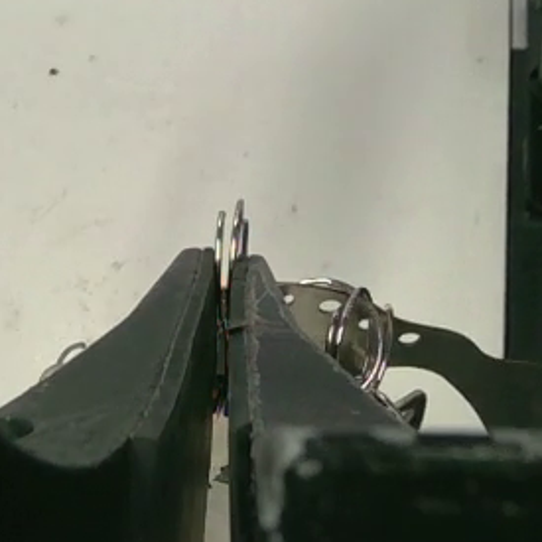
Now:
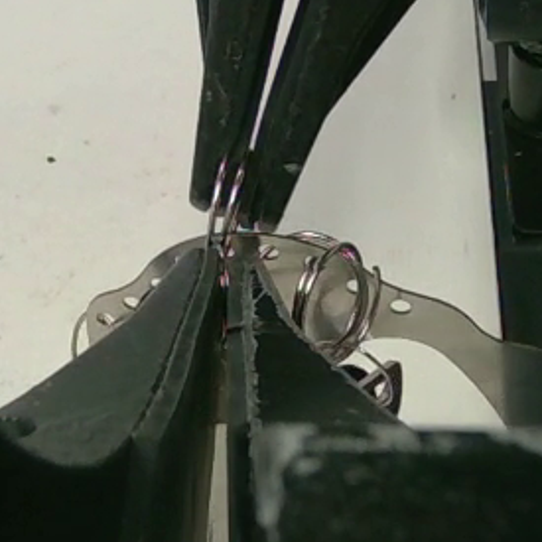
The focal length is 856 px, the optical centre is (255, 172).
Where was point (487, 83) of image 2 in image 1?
[516, 51]
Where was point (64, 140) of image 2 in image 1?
[68, 53]
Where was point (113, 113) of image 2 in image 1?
[123, 32]
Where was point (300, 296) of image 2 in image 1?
moved
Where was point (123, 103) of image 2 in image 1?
[134, 23]
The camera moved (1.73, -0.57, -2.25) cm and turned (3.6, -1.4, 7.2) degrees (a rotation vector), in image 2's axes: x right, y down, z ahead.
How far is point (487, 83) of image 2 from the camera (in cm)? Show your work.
Match in image 1: (516, 51)
Lens distortion: small
With the camera's turn undone = (516, 51) rotated by (-3.6, 1.4, -7.2) degrees = (523, 72)
Disparity in x = 523 - 487 = 36 px
Pixels from centre = 523 - 255 = 268 px
Depth = (focal length × move right - pixels from centre × move ahead) / disparity = (856 × 1.73 - 268 × (-2.25)) / 36 = (1480.88 - (-603)) / 36 = 2083.88 / 36 = 57.9 cm
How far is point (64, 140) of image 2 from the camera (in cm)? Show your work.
Match in image 1: (68, 53)
Lens distortion: small
With the camera's turn undone = (68, 53) rotated by (-3.6, 1.4, -7.2) degrees = (81, 130)
Disparity in x = 81 - 64 = 17 px
Pixels from centre = 81 - 255 = -174 px
Depth = (focal length × move right - pixels from centre × move ahead) / disparity = (856 × 1.73 - (-174) × (-2.25)) / 17 = (1480.88 - 391.5) / 17 = 1089.38 / 17 = 64.1 cm
